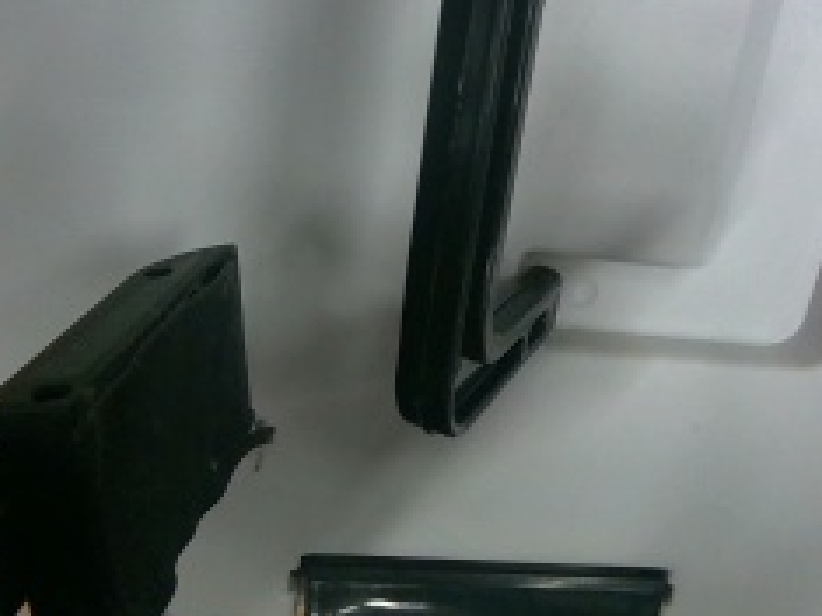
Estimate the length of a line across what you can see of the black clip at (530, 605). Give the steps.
Real size ≈ 6.9 cm
Edge pixels: (301, 597), (658, 610)
Size in the image = √((658 − 301)² + (610 − 597)²) = 357 px
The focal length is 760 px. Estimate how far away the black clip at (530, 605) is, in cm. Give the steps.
Distance = focal length × real size ÷ size in the image = 760 × 6.9 ÷ 357 = 14.7 cm
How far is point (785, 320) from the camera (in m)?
0.138
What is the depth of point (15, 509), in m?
0.064
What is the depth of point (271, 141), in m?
0.116
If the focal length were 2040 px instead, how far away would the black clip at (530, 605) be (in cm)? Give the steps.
Distance = focal length × real size ÷ size in the image = 2040 × 6.9 ÷ 357 = 39.4 cm
